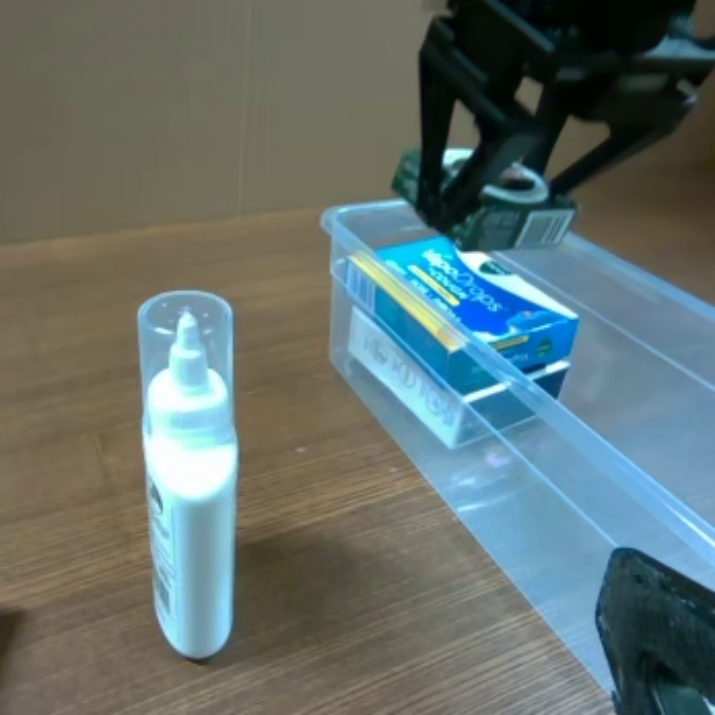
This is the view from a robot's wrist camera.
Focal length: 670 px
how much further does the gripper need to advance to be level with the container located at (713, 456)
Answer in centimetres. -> 20 centimetres
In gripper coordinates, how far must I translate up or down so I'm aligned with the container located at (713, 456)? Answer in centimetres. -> 12 centimetres down
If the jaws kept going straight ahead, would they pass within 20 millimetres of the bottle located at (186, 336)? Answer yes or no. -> no
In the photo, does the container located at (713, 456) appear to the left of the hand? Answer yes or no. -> no
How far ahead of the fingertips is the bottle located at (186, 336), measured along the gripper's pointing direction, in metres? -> 0.11 metres
